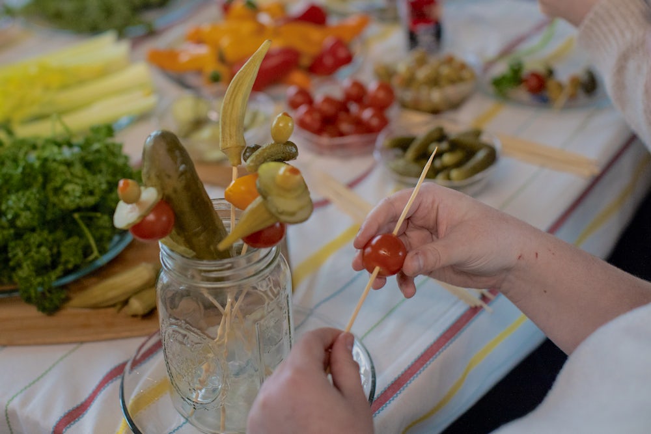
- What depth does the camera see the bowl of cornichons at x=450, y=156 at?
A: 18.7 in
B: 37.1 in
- B
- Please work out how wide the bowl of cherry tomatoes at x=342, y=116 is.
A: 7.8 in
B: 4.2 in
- B
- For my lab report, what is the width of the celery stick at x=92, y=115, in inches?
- 0.8 in.
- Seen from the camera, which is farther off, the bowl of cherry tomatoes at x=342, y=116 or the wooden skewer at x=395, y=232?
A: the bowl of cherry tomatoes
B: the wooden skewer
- A
